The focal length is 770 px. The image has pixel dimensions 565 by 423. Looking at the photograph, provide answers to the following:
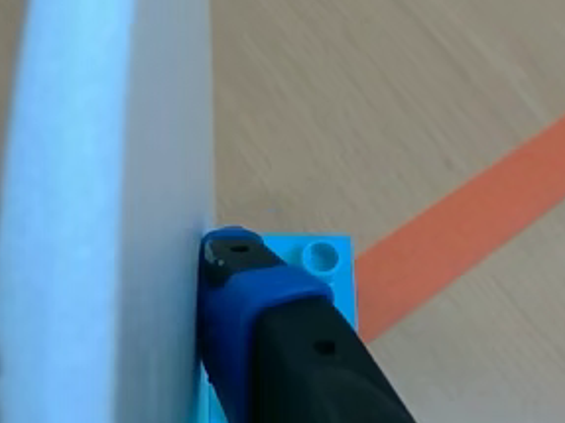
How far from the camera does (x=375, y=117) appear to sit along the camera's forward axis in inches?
9.01

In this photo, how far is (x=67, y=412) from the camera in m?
0.060

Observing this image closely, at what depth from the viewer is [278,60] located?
0.234m

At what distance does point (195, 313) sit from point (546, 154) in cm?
15.2

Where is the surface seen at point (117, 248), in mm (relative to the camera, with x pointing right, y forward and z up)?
(-14, 65, -3)

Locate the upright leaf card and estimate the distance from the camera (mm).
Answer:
(105, 166), 66 mm

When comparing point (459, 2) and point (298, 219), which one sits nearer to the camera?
point (298, 219)

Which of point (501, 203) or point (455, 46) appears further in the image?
point (455, 46)

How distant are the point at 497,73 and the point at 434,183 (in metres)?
0.048

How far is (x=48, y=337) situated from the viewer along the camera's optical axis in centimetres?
6.1

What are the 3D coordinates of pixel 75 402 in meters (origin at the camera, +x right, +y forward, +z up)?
(-0.017, 0.060, -0.015)

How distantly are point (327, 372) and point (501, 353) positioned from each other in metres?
0.128

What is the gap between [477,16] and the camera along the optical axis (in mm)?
254

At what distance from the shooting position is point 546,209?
22.2cm

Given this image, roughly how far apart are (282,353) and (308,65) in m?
0.157

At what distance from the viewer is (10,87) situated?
214mm

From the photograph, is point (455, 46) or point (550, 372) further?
point (455, 46)

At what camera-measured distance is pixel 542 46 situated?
25.2 cm
